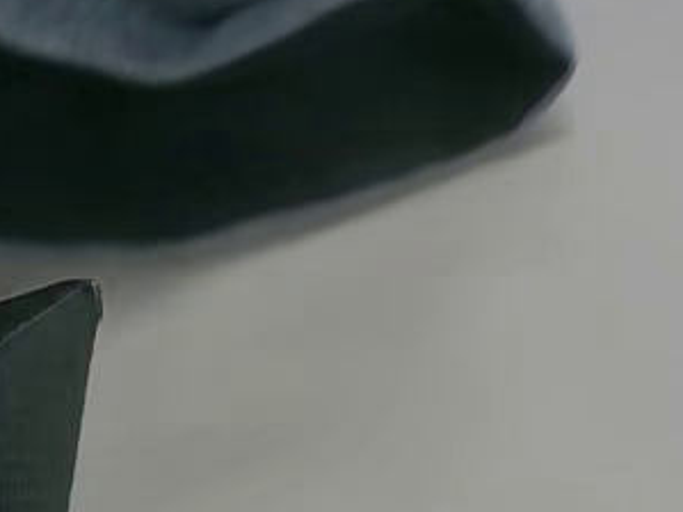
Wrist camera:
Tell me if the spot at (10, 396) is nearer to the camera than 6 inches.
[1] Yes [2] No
1
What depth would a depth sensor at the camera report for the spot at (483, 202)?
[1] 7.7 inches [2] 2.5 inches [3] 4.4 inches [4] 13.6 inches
1
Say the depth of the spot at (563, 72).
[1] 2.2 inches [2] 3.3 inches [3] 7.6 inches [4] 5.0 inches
3
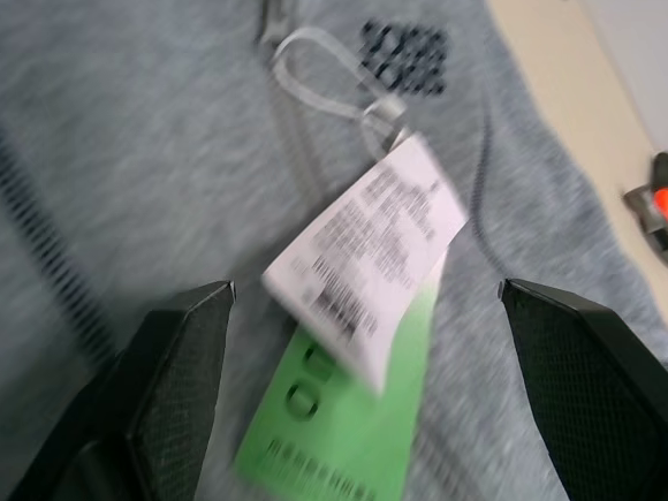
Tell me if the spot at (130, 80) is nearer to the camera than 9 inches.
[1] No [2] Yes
2
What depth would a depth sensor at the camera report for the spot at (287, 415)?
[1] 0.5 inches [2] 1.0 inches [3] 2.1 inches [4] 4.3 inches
4
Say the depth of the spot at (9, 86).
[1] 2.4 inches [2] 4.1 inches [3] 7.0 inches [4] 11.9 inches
2
